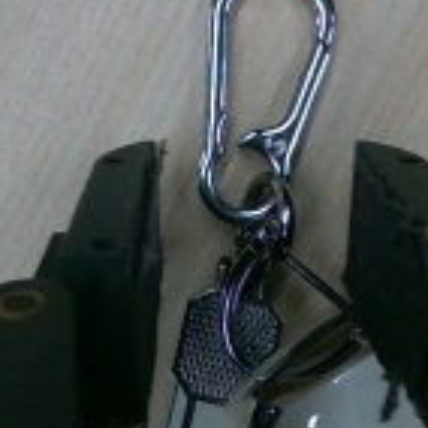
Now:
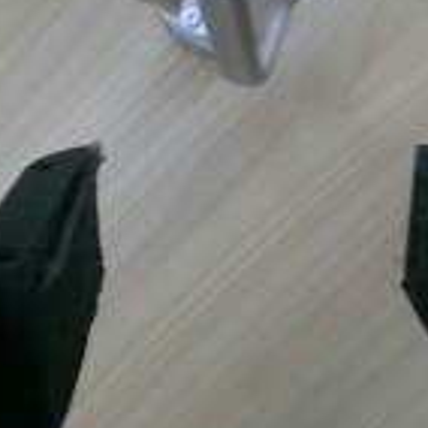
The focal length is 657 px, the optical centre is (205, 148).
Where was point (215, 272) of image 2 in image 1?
out of view
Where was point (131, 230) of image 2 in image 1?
out of view
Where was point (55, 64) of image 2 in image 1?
out of view
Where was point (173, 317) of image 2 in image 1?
out of view
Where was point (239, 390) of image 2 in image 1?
out of view
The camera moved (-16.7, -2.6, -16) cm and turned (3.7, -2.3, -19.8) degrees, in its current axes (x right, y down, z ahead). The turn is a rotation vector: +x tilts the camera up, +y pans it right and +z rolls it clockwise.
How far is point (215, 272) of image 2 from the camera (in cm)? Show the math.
Match in image 1: out of view, so can't triangulate
Estimated depth ≈ 28.6 cm
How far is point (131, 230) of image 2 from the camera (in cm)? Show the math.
Match in image 1: out of view, so can't triangulate
Estimated depth ≈ 28.9 cm
